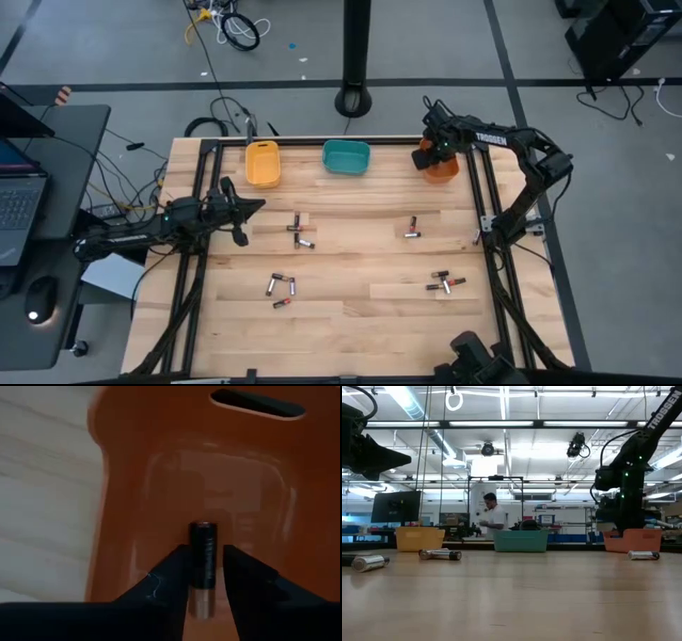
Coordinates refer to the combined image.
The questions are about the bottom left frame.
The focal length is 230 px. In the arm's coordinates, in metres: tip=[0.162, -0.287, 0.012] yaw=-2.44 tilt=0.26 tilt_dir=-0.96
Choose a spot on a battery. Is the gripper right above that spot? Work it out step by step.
Battery: pixel (203, 556)
Spot straight below the gripper: (204, 554)
Error right in the picture ≈ -0.001 m
Error up in the picture ≈ -0.002 m
Picture right, in the arm's axes = (cos(yaw), sin(yaw)) = (cos(-2.44), sin(-2.44)) = (-0.764, -0.645)
Picture up, in the arm's axes = (-sin(yaw), cos(yaw)) = (0.645, -0.764)
Move = error right · picture right + error up · picture up = -0.001 · (-0.764, -0.645) + (-0.002) · (0.645, -0.764) = (-0.001, 0.002) m
Goal = tip + move = (0.162, -0.287) + (-0.001, 0.002) = (0.161, -0.285) m
Length of the move = √((-0.001)² + 0.002²) = 0.002 m
Lined up (within 0.02 m)? 0.002 < 0.02, so yes
